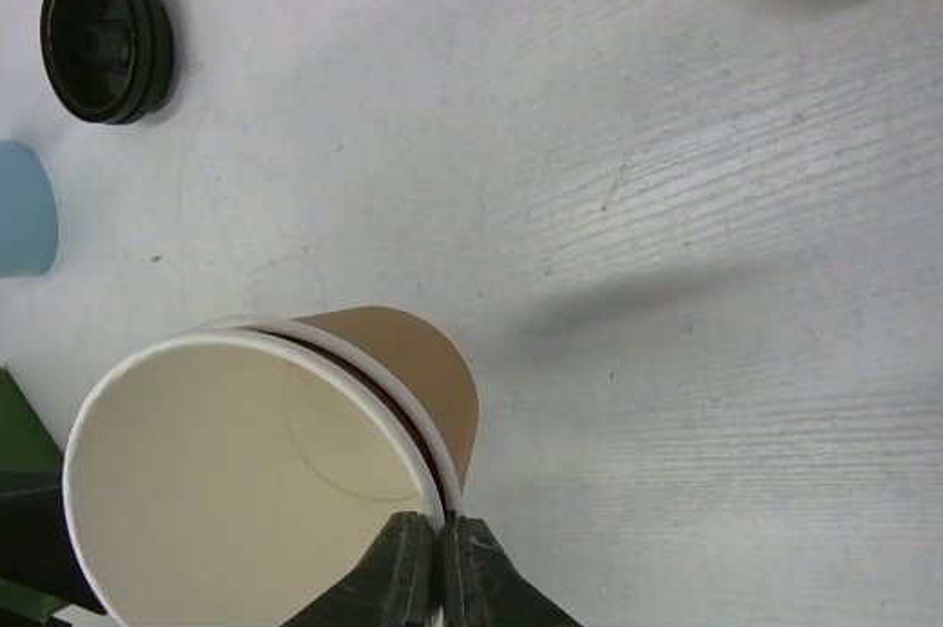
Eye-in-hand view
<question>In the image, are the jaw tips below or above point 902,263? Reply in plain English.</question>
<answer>The jaw tips appear below point 902,263 in the image.</answer>
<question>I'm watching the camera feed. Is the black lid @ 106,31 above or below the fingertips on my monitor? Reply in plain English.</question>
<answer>In the picture, the black lid @ 106,31 is above the fingertips.</answer>
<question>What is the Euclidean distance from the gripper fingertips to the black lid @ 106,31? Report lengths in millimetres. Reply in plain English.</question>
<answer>Distance from the claw tips to the black lid @ 106,31 is estimated at 410 mm.</answer>
